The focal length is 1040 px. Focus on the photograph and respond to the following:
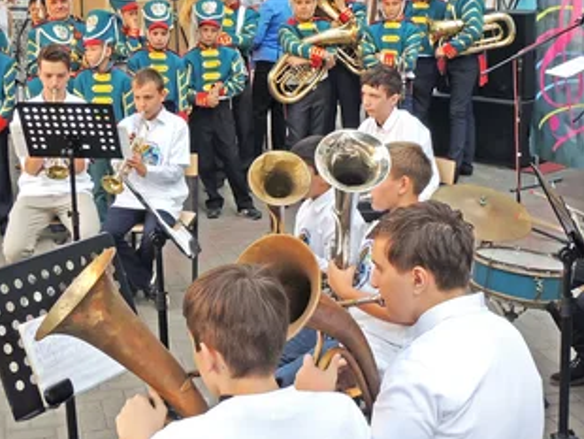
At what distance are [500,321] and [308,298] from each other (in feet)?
2.07

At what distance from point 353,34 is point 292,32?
607mm

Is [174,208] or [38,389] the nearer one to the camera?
[38,389]

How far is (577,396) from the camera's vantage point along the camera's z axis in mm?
6090

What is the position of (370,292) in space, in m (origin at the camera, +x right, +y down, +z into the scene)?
(0.34, 0.32, 4.54)

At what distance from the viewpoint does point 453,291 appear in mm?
3095

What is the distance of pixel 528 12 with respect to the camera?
11275 millimetres

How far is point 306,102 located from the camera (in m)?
10.7

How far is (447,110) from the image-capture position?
12.0 meters

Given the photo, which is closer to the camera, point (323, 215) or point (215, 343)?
point (215, 343)

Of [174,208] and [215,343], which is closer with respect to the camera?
[215,343]

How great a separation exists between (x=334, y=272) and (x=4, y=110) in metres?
5.49

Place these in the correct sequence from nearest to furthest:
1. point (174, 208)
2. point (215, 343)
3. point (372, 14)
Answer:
point (215, 343), point (174, 208), point (372, 14)

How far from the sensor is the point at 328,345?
4.74 metres

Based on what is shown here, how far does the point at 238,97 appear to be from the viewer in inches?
428

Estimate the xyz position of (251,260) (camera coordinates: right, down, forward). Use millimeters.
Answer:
(-136, 139, 3464)

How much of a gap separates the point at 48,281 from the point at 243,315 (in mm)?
1135

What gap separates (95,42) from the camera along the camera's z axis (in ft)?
30.4

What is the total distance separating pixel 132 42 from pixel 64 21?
2.46ft

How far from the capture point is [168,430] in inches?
91.9

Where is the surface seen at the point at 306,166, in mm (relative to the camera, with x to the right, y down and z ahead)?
(72, -274, 5453)

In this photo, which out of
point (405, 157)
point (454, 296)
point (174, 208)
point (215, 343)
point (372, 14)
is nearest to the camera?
point (215, 343)

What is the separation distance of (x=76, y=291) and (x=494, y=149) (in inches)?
383
